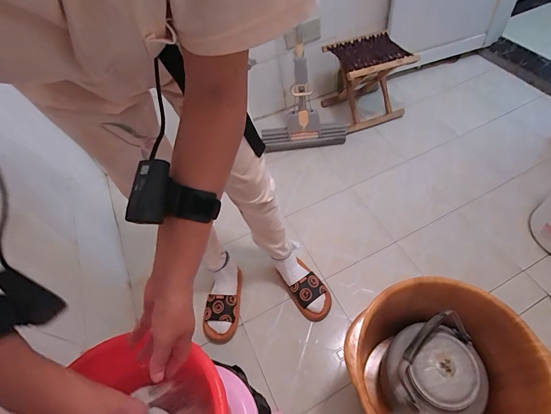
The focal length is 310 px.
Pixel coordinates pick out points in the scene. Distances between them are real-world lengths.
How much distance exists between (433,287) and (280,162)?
0.84 m

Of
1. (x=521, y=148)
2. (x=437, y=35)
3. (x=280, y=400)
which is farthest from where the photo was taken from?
(x=437, y=35)

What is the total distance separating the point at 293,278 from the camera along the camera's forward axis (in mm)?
965

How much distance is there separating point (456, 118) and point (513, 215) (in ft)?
1.63

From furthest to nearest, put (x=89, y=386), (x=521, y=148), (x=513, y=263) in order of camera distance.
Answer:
(x=521, y=148) → (x=513, y=263) → (x=89, y=386)

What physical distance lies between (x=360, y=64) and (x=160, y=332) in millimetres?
1143

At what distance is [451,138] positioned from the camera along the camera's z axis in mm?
1287

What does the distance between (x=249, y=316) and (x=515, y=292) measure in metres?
0.84

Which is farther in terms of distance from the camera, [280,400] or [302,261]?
[302,261]

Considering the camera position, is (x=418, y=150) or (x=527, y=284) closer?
(x=527, y=284)

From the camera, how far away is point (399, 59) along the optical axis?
1.14 m

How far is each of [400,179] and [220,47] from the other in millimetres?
1099

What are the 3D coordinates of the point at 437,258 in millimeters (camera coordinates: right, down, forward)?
(577, 181, 1058)

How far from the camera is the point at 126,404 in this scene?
0.36 meters

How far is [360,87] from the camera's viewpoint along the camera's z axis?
1440 millimetres

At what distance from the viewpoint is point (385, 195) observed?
3.929 ft

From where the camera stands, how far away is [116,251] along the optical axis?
3.674ft

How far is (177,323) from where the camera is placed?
1.187 ft

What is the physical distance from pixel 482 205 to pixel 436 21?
0.87 metres

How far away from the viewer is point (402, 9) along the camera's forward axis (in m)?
1.41

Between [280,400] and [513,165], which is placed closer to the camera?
[280,400]

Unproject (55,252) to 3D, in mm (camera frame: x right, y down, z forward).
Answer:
(-513, 108, 793)

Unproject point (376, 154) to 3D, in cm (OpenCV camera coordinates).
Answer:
(43.7, -22.5, 129.8)
